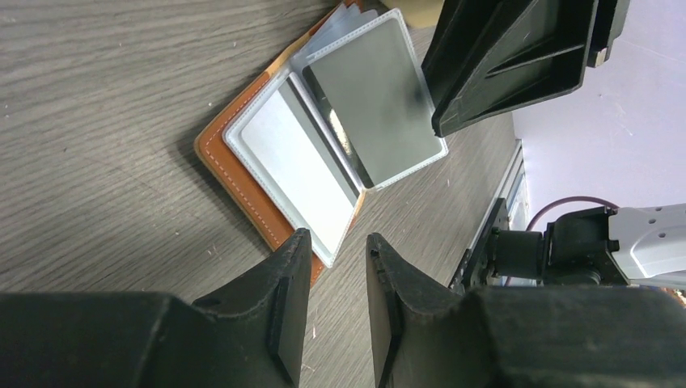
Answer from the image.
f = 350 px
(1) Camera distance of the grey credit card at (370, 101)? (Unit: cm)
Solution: 18.3 centimeters.
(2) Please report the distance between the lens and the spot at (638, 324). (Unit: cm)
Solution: 3.2 centimeters.
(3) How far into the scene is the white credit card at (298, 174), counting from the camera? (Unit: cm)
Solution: 17.5 centimeters.
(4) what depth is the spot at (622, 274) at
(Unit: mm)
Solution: 365 millimeters.
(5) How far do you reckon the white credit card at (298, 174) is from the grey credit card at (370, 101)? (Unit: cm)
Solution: 5.4 centimeters.
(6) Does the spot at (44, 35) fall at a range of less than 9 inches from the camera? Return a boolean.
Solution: True
